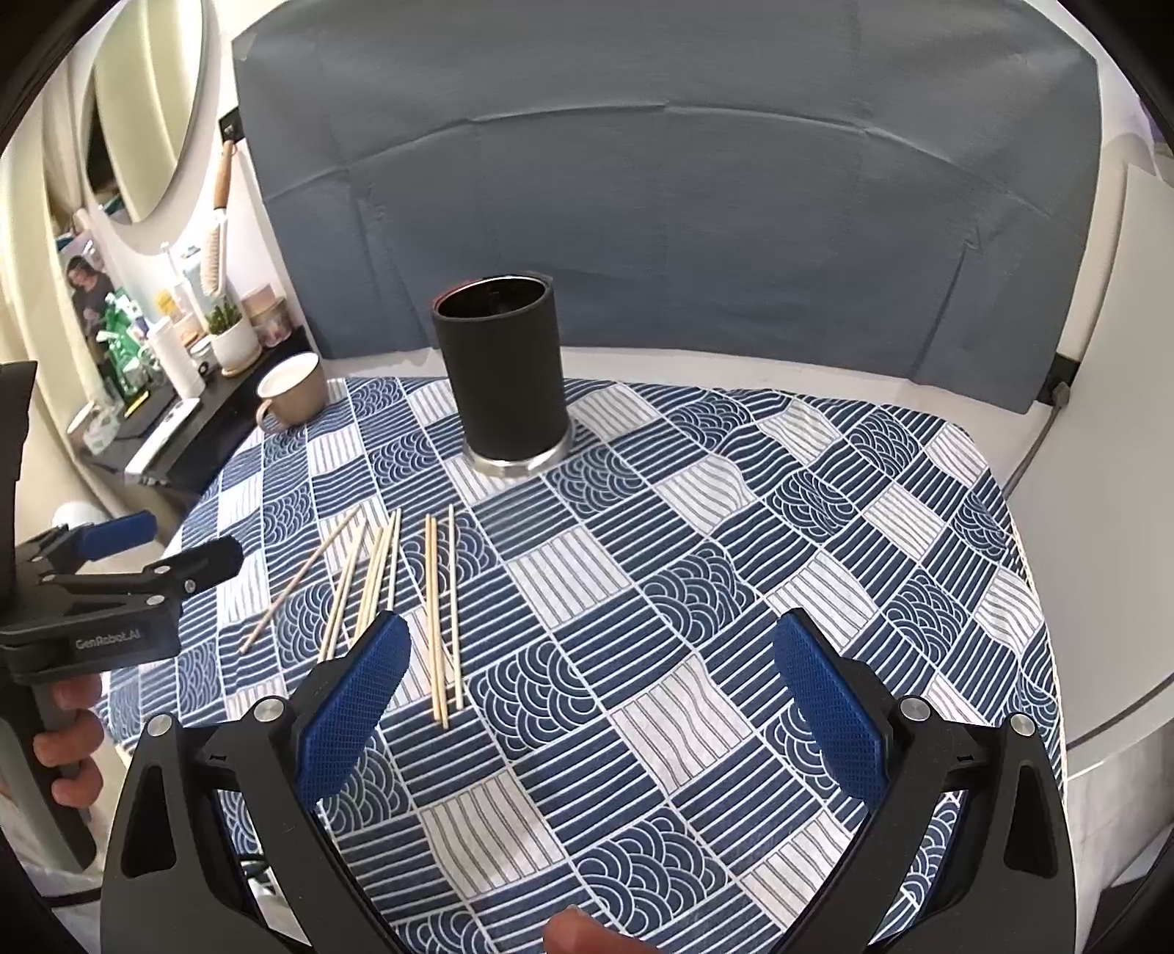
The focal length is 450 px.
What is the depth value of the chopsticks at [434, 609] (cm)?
~33.0 centimeters

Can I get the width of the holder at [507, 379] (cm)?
~9.9 centimeters

